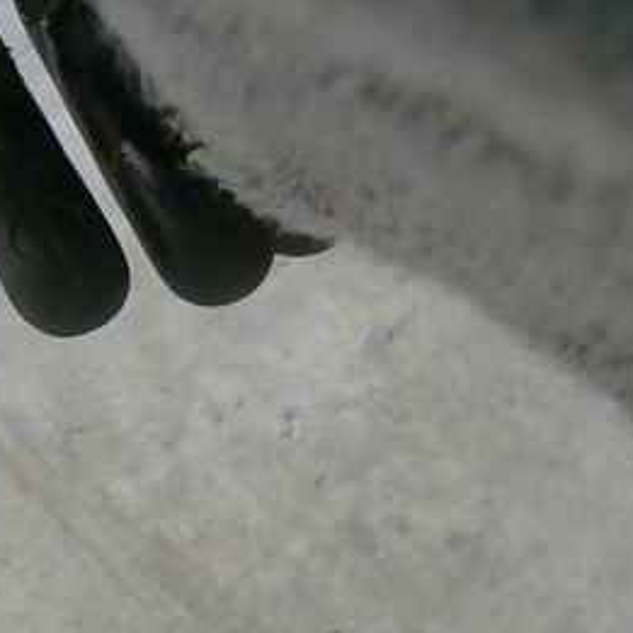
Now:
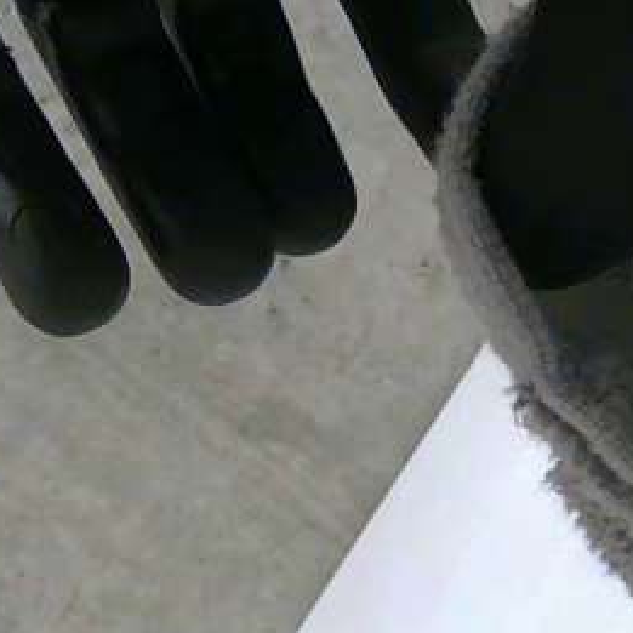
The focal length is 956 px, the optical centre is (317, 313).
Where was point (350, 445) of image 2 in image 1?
out of view
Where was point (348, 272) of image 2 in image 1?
out of view
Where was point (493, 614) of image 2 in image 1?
out of view
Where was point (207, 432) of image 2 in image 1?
out of view
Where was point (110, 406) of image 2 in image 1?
out of view
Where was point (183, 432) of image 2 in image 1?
out of view
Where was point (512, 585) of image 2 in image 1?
out of view
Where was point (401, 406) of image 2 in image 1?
out of view
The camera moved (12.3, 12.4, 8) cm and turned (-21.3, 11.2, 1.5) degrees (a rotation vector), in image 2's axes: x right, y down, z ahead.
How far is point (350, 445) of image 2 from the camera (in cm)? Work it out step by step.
Same point in image 1: out of view, so can't triangulate
Estimated depth ≈ 72.4 cm
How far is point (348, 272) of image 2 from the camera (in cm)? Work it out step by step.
Same point in image 1: out of view, so can't triangulate
Estimated depth ≈ 74.8 cm
